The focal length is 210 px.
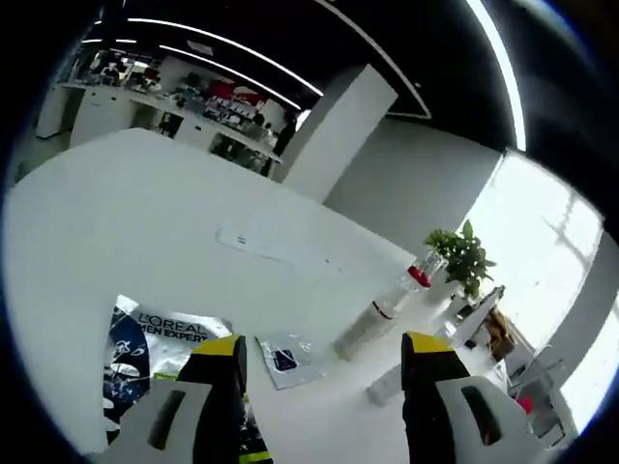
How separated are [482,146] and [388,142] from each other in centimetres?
174.1

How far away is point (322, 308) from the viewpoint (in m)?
0.29

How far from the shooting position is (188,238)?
240mm

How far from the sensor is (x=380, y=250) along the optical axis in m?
0.88

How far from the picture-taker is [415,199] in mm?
2545

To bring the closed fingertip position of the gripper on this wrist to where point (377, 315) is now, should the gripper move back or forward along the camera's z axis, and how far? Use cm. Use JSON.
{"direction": "forward", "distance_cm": 8.0}

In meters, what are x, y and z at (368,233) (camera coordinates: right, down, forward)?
(0.270, -0.058, 1.101)

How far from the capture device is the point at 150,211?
22.3 centimetres

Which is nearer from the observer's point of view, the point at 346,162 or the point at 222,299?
the point at 222,299

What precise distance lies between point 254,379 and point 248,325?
6.2cm

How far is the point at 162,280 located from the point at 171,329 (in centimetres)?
6.0

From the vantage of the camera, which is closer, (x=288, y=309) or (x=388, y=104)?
(x=288, y=309)

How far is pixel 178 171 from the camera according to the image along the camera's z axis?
1.246 ft

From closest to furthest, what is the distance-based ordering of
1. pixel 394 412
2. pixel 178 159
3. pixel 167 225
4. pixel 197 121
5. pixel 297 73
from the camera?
pixel 394 412
pixel 167 225
pixel 178 159
pixel 197 121
pixel 297 73

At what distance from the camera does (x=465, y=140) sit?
2.04 metres

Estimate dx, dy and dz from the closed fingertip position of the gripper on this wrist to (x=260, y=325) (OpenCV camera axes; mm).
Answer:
(-61, 37, 79)

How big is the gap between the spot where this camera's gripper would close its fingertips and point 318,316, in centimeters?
15.7

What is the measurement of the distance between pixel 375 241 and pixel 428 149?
97.13 inches

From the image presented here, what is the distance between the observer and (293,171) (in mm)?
2438

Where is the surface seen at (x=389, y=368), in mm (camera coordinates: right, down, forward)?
(102, 182, 247)

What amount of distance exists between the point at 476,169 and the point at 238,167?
2638 millimetres

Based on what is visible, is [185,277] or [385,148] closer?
[185,277]

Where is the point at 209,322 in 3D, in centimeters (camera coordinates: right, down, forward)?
(-10.4, 7.4, 16.3)

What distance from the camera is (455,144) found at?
2.17 metres

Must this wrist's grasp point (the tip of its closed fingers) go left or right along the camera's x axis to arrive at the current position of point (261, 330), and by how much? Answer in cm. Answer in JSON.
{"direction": "left", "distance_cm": 5.9}

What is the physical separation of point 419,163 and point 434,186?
501mm

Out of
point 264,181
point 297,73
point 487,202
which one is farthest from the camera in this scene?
point 297,73
